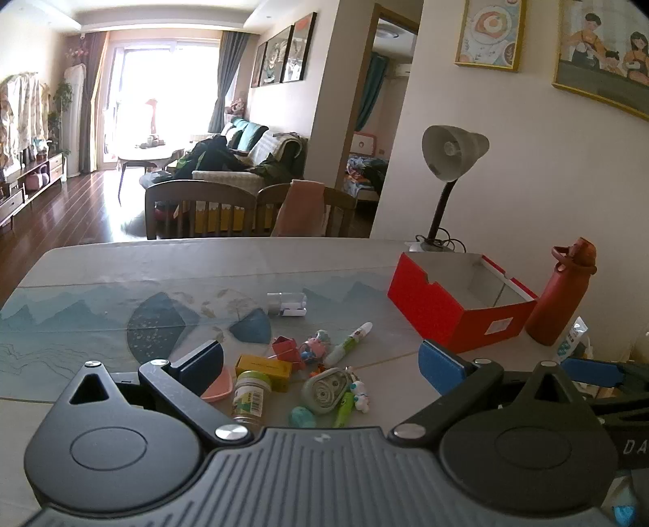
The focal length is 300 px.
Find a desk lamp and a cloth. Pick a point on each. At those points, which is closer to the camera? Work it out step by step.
Desk lamp: at (451, 151), depth ~ 61.6 cm
Cloth: at (300, 216), depth ~ 122.1 cm
Depths: 61.6 < 122.1
Answer: desk lamp
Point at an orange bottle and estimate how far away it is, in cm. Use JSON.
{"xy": [566, 288], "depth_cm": 48.7}
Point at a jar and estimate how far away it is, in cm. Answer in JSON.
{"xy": [253, 385], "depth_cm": 32.0}
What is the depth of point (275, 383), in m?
0.359
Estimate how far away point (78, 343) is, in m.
0.334
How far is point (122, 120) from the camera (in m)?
3.470
